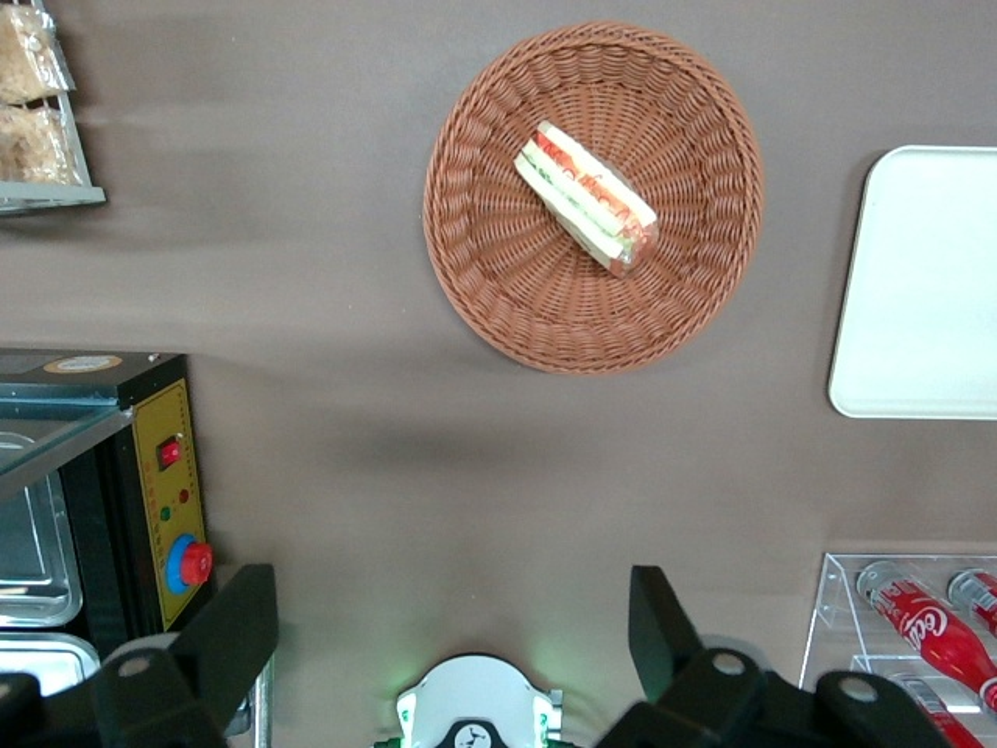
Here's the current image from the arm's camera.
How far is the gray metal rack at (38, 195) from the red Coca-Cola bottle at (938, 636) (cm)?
89.5 centimeters
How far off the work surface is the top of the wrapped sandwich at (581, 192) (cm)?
13.2 centimeters
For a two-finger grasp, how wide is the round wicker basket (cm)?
29.3 centimeters
